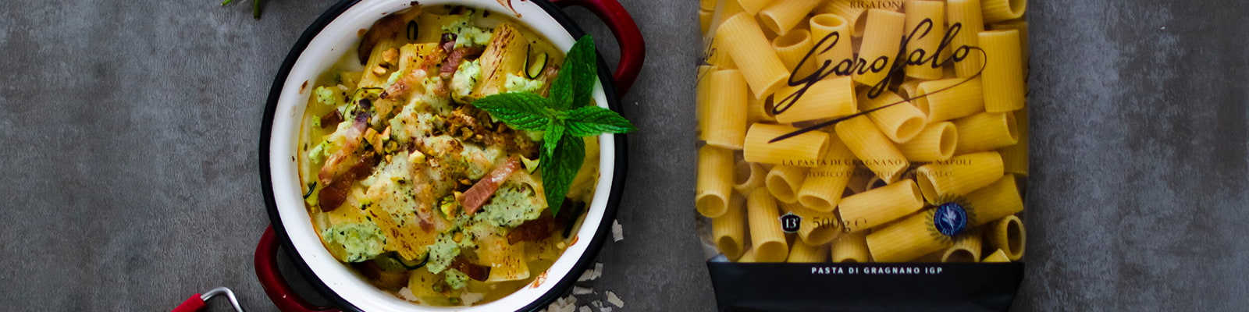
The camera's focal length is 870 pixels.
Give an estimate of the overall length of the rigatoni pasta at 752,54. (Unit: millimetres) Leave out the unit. 42
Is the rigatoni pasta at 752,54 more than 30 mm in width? no
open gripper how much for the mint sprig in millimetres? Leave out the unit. 77
